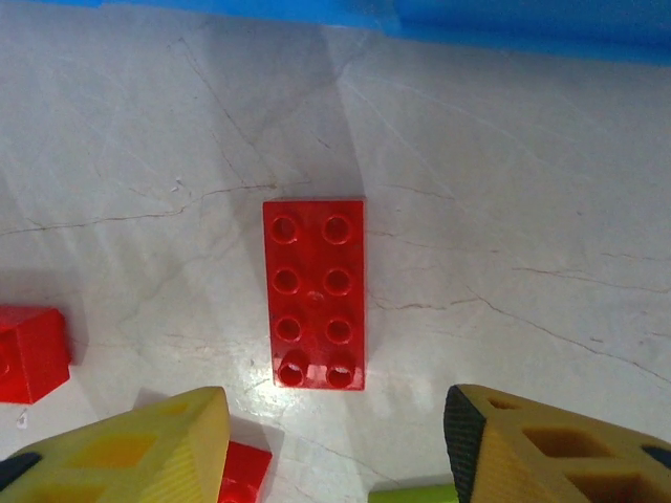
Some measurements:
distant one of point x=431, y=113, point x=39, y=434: point x=39, y=434
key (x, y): not in frame
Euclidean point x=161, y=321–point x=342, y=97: 10.9cm
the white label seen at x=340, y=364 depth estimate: white label not found
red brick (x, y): x=315, y=294
